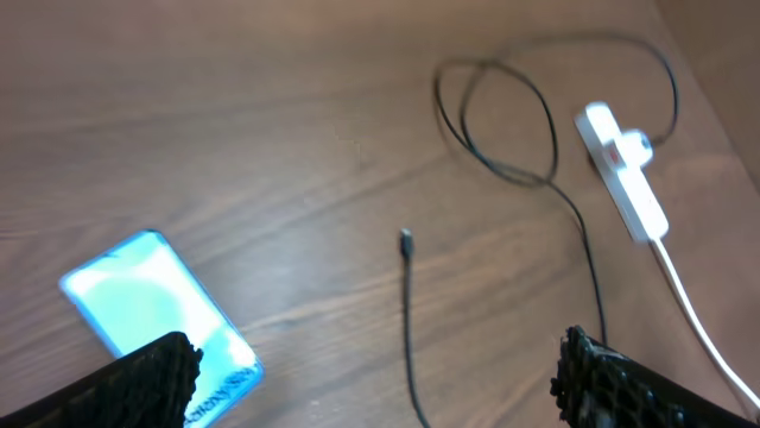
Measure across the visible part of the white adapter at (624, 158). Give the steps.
Physical span ≈ 21.4 cm
Edges: (597, 103), (663, 235)
Span in pixels = √((663 - 597)² + (235 - 103)²) = 148 px
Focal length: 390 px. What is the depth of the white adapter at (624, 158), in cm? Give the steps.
Depth = focal length · physical span / span in pixels = 390 · 21.4 / 148 = 56.4 cm
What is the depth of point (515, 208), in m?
0.491
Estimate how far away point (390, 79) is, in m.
0.475
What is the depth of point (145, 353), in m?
0.077
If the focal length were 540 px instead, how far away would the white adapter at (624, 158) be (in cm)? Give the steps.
Depth = focal length · physical span / span in pixels = 540 · 21.4 / 148 = 78.1 cm
